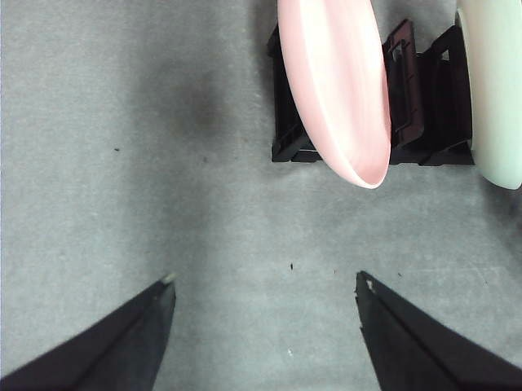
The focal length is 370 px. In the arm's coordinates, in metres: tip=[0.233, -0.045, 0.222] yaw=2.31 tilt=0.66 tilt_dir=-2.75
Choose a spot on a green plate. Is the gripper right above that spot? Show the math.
Green plate: at (493, 81)
Where the gripper would land: (208, 291)
Offset right in the image: about 0.185 m
Offset up in the image: about 0.144 m
Image right, in the arm's axes = (cos(yaw), sin(yaw)) = (cos(2.31), sin(2.31)) = (-0.674, 0.739)
Image up, in the arm's axes = (-sin(yaw), cos(yaw)) = (-0.739, -0.674)
Move = offset right * image right + offset up * image up = 0.185 * (-0.674, 0.739) + 0.144 * (-0.739, -0.674) = (-0.231, 0.040) m
Goal = tip + move = (0.233, -0.045) + (-0.231, 0.040) = (0.002, -0.005) m
Distance to move = sqrt((-0.231)^2 + 0.040^2) = 0.234 m
Lined up (within 0.02 m)? 0.234 >= 0.02, so no
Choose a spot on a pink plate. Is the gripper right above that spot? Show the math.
Pink plate: at (338, 90)
Where the gripper would land: (208, 291)
Offset right in the image: about 0.097 m
Offset up in the image: about 0.163 m
Image right, in the arm's axes = (cos(yaw), sin(yaw)) = (cos(2.31), sin(2.31)) = (-0.674, 0.739)
Image up, in the arm's axes = (-sin(yaw), cos(yaw)) = (-0.739, -0.674)
Move = offset right * image right + offset up * image up = 0.097 * (-0.674, 0.739) + 0.163 * (-0.739, -0.674) = (-0.186, -0.038) m
Goal = tip + move = (0.233, -0.045) + (-0.186, -0.038) = (0.047, -0.083) m
Distance to move = sqrt((-0.186)^2 + (-0.038)^2) = 0.190 m
Lined up (within 0.02 m)? 0.190 >= 0.02, so no
